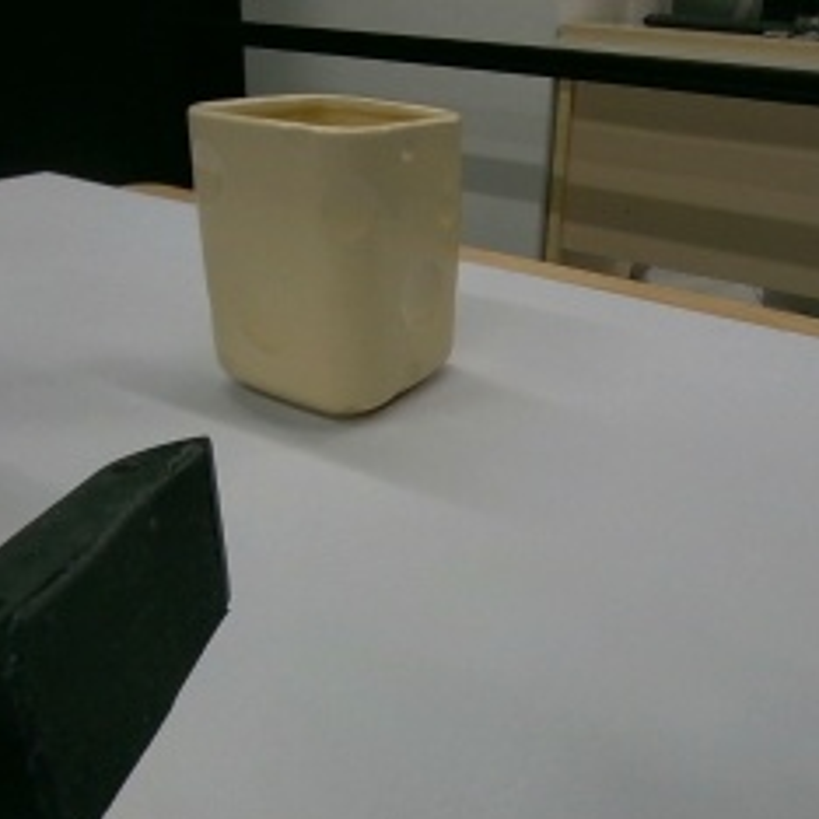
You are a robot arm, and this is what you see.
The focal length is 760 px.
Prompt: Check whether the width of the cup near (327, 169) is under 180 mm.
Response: yes

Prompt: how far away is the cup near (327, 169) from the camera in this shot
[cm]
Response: 24.5 cm

